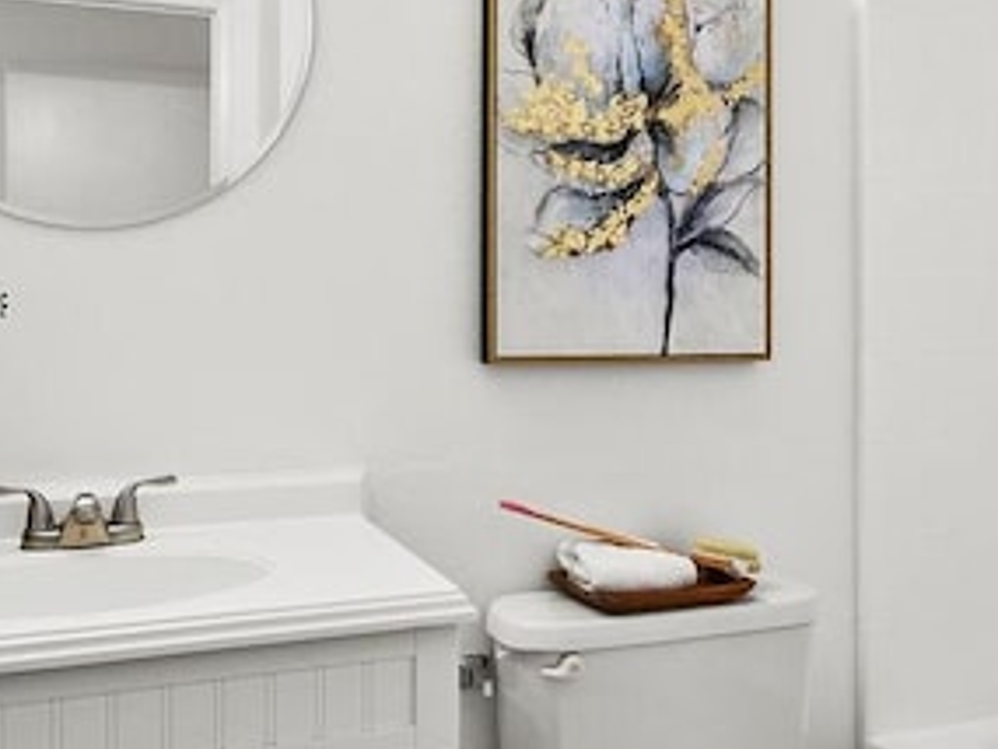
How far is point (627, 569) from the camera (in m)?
1.72
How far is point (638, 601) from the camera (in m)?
1.73
